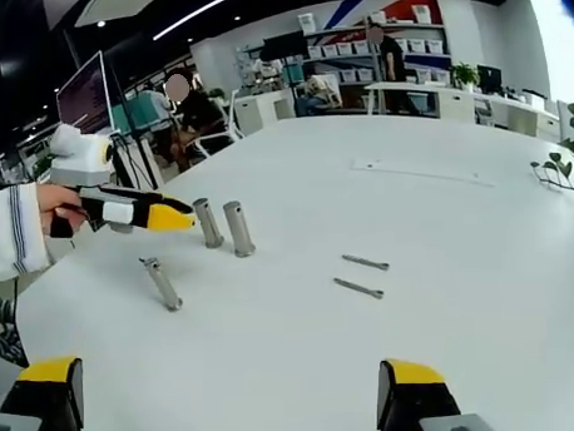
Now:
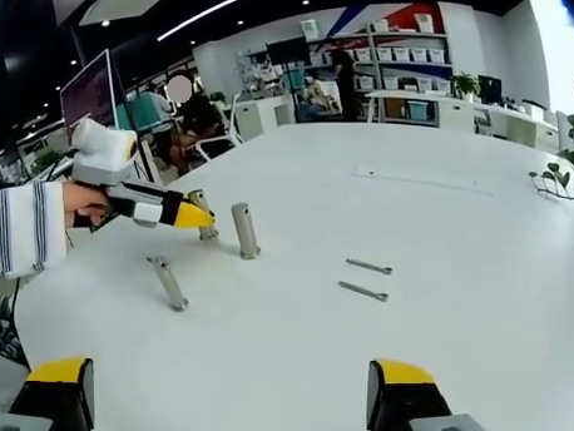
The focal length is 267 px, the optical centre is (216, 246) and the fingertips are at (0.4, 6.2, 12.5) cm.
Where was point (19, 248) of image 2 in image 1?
out of view
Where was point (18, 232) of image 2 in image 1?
out of view
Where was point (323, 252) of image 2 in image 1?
[320, 249]
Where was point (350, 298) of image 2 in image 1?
[346, 295]
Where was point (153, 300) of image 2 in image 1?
[148, 300]
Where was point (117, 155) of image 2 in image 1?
[91, 158]
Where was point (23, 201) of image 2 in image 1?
out of view
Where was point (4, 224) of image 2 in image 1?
out of view
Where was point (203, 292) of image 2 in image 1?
[198, 292]
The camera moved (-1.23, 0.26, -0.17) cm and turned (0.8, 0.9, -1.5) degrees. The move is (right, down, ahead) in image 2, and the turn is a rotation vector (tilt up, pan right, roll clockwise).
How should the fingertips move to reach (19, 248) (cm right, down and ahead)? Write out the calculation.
In image 1: out of view, so can't triangulate
Depth by eye ≈ 23.0 cm
Right of the camera ≈ -21.3 cm
Down from the camera ≈ 0.2 cm
From the fingertips = (right, down, depth) - fingertips = (-21.3, 0.2, 23.0) - (0.4, 6.2, 12.5) = (-21.7, -6.0, 10.5) cm
Is that point where the fingertips would close? no
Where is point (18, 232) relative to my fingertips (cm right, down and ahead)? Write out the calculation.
In image 1: out of view, so can't triangulate
Depth by eye ≈ 22.8 cm
Right of the camera ≈ -21.3 cm
Down from the camera ≈ -1.5 cm
From the fingertips = (right, down, depth) - fingertips = (-21.3, -1.5, 22.8) - (0.4, 6.2, 12.5) = (-21.7, -7.7, 10.3) cm
Is that point where the fingertips would close? no
